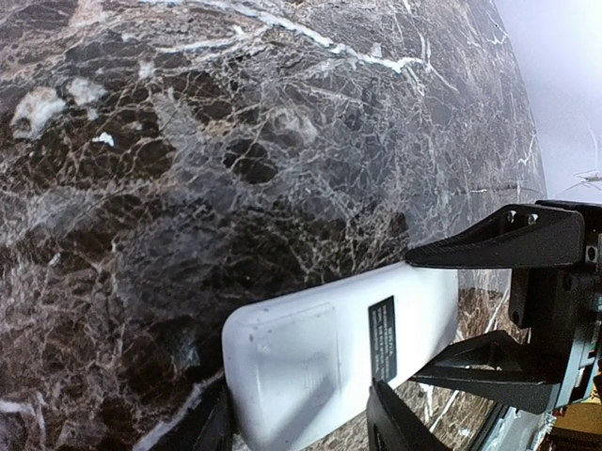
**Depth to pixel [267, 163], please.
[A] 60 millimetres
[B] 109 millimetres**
B

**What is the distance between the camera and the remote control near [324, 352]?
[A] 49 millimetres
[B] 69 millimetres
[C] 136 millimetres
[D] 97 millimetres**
D

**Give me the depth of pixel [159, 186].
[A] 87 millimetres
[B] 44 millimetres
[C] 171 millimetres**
A

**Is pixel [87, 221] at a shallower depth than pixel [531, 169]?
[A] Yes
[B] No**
A

